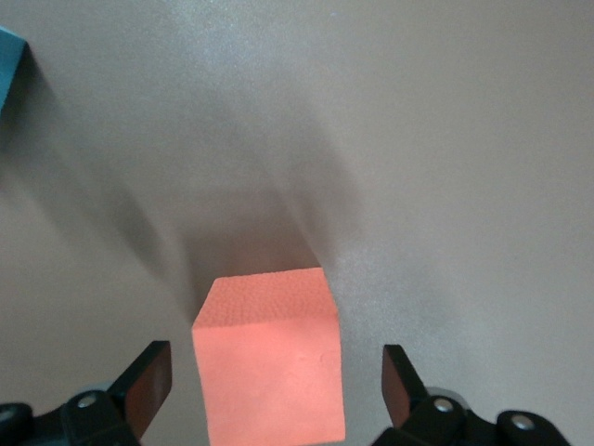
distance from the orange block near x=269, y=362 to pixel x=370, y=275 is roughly 3.2 inches
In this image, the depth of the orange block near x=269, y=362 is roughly 5.8 inches.
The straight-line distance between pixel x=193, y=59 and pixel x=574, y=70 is 7.7 inches.
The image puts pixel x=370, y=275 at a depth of 8.0 inches.
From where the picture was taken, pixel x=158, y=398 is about 5.5 inches away.
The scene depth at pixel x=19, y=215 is 7.3 inches.
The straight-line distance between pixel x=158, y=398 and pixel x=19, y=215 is 5.0 inches.
